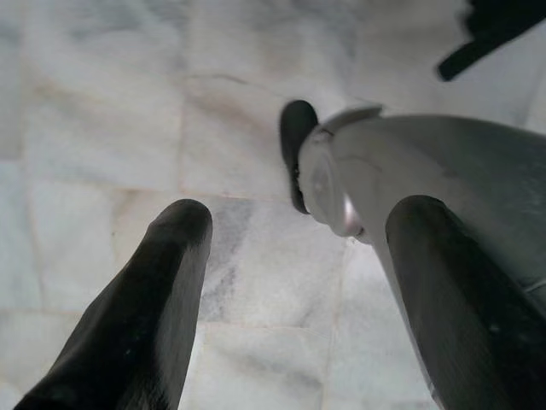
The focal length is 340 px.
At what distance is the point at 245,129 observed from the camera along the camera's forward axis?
562 millimetres

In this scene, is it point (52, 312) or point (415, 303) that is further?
point (52, 312)

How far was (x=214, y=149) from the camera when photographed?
1.839ft

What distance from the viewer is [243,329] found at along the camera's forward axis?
0.637 m

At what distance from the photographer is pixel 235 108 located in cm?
54.8

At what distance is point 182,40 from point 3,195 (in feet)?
1.318

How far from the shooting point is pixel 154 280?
0.063 meters

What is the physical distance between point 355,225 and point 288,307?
0.423m

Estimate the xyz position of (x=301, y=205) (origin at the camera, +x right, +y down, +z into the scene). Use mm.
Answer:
(46, -1, 573)

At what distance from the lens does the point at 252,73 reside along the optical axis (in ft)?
1.759

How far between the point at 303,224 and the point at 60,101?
1.472 ft

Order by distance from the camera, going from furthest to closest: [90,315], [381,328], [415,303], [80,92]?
[381,328] > [80,92] > [415,303] > [90,315]

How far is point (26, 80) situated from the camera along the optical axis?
1.764 ft

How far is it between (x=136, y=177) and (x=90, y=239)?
0.141 m

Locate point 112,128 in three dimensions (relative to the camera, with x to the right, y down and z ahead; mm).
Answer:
(-264, -127, 554)

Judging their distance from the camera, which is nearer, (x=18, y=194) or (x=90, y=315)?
(x=90, y=315)

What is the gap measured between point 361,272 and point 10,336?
662 millimetres

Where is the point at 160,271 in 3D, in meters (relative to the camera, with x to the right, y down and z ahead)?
(-0.022, 0.012, 0.065)

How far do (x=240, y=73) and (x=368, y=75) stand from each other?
0.683 feet

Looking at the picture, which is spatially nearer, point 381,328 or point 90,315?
point 90,315

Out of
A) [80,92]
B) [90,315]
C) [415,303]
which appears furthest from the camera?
[80,92]

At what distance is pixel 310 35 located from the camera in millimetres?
544

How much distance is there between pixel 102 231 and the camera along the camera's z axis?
587mm
